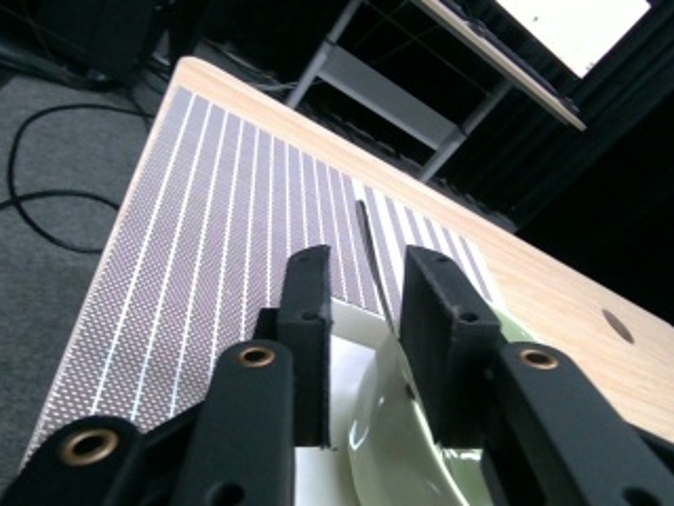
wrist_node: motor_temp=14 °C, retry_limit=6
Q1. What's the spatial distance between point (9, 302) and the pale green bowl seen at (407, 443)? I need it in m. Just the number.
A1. 0.93

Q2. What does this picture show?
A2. A black two-fingered gripper is over a wooden table with a striped mat and a pale green dish on it.

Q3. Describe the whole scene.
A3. Black gripper fingers reach in from the bottom of the view, around the rim of a shiny pale green dish next to something white. A striped mat covers much of a light wooden tabletop. Beyond the table are grey carpet with black cables, a metal-framed stand or desk, dark curtains and a bright white panel.

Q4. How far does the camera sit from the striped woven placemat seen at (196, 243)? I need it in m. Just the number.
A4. 0.23

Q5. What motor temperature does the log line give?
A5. 14 °C

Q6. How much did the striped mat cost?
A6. Can't tell from the photo.

